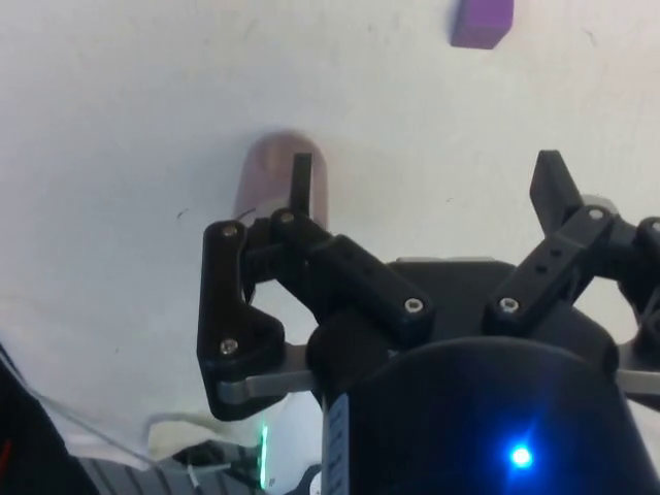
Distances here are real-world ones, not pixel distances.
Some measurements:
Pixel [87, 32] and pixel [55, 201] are 162 mm apart.
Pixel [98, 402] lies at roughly 750 mm from the camera.
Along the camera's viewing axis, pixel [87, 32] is 424 mm out.
